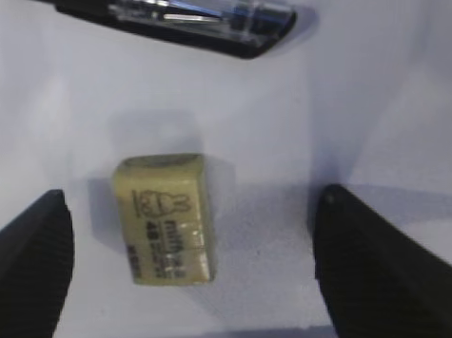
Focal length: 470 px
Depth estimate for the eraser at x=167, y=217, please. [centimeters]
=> Looks like 11.2 centimeters.
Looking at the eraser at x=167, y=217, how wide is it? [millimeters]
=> Approximately 22 millimeters.
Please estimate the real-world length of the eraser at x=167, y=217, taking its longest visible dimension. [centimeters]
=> 3.3 centimeters end to end.
